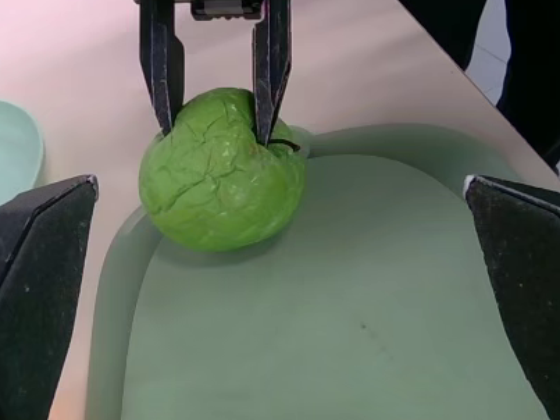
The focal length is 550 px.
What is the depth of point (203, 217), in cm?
23.5
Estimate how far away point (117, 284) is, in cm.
27.3
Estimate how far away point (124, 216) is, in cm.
30.6
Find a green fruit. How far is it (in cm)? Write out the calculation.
Location: (217, 192)
Edge pixels: (174, 125), (266, 236)
Size in the image = sqrt((266 - 174)**2 + (236 - 125)**2) = 144 px
Real size ~ 6.4 cm
Distance from the camera = focal length * real size / size in the image = 550 * 6.4 / 144 = 24.4 cm
